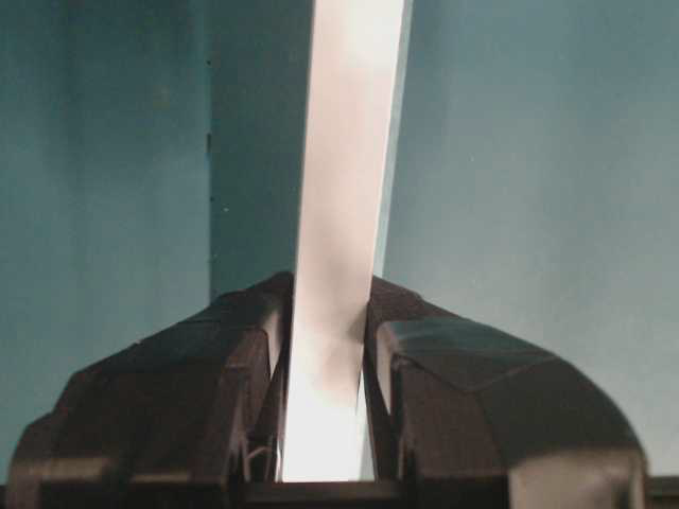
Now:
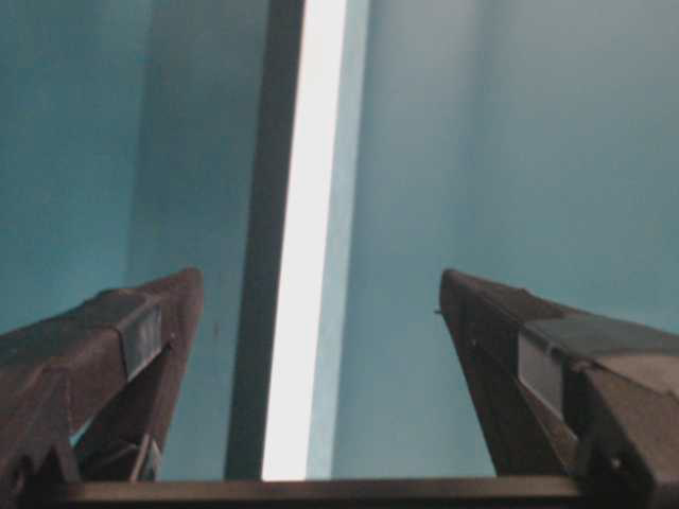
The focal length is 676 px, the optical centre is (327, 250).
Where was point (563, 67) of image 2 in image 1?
out of view
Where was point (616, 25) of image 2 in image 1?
out of view
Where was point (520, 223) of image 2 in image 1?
out of view
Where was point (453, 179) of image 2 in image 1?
out of view
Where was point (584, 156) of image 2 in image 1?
out of view
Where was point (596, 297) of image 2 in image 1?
out of view
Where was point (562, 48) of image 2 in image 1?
out of view
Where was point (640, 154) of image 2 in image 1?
out of view
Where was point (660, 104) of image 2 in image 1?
out of view
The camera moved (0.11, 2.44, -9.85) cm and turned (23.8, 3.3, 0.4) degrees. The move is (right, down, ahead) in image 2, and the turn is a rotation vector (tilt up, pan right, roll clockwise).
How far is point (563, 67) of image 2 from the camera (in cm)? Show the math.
Match in image 1: out of view, so can't triangulate
Estimated depth ~ 28.3 cm
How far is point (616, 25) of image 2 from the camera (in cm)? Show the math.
Match in image 1: out of view, so can't triangulate
Estimated depth ~ 28.7 cm
